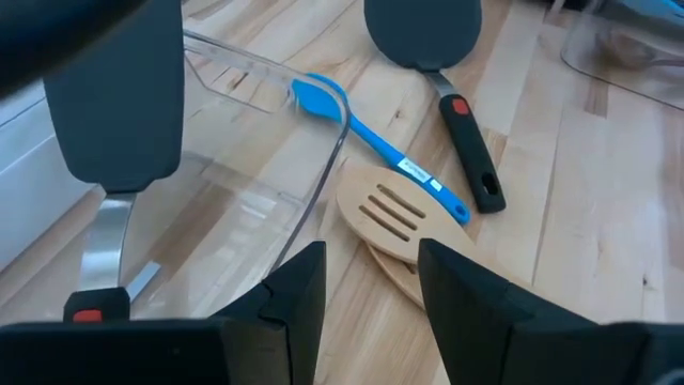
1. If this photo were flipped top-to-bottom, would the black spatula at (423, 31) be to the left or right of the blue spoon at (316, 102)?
Right.
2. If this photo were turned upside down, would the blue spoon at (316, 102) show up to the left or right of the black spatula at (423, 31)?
Right.
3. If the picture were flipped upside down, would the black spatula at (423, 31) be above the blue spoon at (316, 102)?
No.
